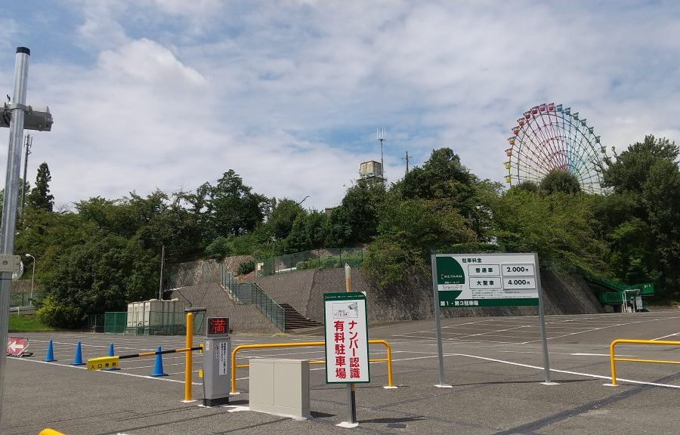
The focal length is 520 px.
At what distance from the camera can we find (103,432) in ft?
23.4

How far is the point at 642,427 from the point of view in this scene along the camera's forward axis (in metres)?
6.94

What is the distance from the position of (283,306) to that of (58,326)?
24.1 m

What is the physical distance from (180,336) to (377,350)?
945 inches

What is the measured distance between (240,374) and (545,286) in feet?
139

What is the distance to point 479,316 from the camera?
41.5 metres

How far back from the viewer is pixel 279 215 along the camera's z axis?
2493 inches

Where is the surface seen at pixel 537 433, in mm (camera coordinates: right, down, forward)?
(2552, 2787, 6742)

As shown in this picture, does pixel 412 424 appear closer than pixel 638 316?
Yes

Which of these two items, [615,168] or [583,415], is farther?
[615,168]

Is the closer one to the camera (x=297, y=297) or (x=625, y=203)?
(x=297, y=297)

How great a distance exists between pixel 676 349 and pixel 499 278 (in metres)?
11.0

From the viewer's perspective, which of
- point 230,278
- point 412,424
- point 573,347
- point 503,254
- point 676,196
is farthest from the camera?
point 676,196

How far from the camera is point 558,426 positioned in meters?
7.09

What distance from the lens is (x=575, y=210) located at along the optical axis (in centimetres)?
5616

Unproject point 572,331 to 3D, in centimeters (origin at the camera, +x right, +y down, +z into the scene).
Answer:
(1273, 627, 2859)

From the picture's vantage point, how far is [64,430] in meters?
7.37

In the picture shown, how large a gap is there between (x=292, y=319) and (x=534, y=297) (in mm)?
28281

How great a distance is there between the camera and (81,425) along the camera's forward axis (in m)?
7.60

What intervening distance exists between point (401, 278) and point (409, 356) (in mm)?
23368

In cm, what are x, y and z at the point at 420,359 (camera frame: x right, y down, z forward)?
(245, 432, 1590)

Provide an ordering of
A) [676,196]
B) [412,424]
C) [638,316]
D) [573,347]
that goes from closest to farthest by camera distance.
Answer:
[412,424] → [573,347] → [638,316] → [676,196]

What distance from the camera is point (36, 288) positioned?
209 ft
